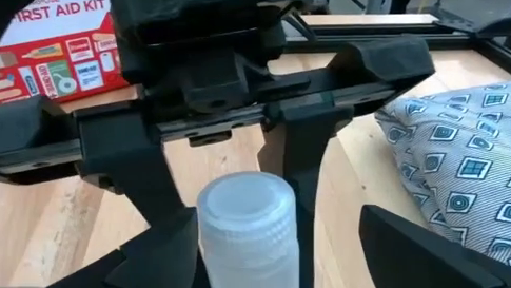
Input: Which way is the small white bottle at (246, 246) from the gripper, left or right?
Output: Left, that's it.
